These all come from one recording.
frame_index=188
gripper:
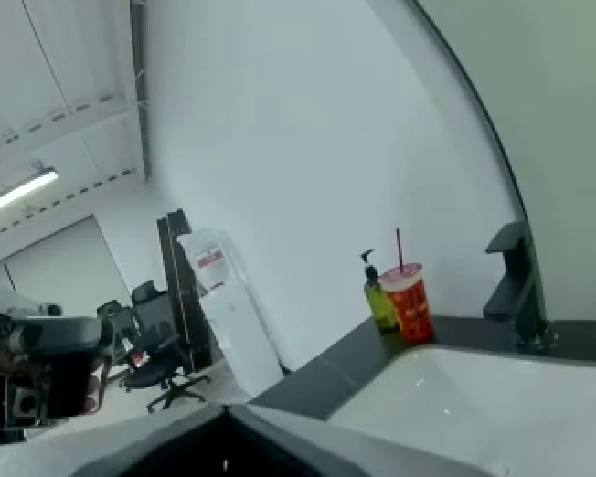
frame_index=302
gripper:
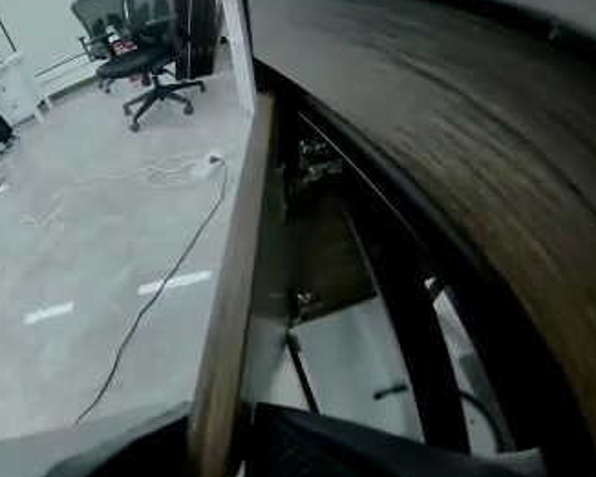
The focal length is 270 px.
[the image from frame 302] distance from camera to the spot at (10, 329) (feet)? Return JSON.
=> {"value_ft": 2.2}
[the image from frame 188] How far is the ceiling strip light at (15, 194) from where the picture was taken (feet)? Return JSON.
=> {"value_ft": 5.5}
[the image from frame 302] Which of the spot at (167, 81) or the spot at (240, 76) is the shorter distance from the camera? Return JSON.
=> {"value": "spot at (240, 76)"}
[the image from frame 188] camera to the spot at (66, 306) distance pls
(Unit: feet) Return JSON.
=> {"value_ft": 10.0}
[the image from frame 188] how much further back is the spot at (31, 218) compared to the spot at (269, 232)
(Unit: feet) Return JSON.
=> {"value_ft": 5.1}
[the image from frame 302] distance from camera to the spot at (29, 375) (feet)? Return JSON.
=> {"value_ft": 1.9}
